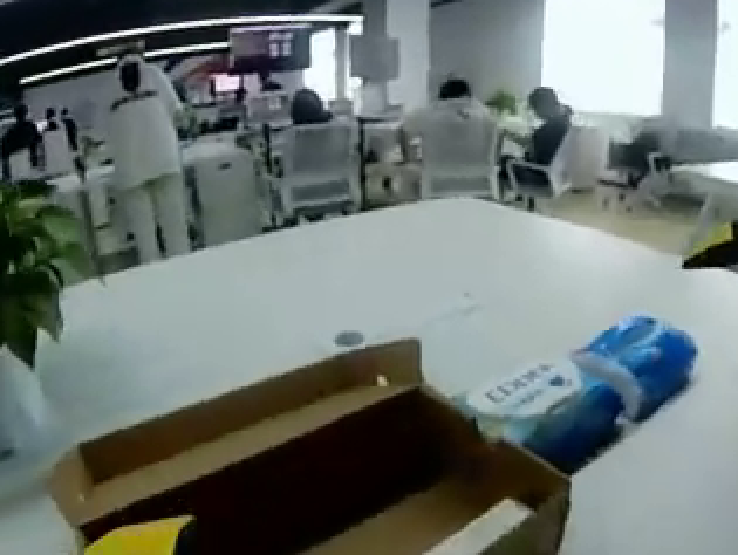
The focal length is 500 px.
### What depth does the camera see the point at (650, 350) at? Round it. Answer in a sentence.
Measured from the camera, the point at (650, 350) is 0.5m away.

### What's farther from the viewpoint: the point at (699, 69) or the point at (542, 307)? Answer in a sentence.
Measured from the camera, the farther of the point at (699, 69) and the point at (542, 307) is the point at (699, 69).

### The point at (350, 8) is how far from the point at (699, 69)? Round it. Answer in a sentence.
A straight line from the point at (699, 69) to the point at (350, 8) would be 4.9m long.

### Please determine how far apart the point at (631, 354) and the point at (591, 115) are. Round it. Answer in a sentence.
As the crow flies, the point at (631, 354) to the point at (591, 115) is 5.4m.

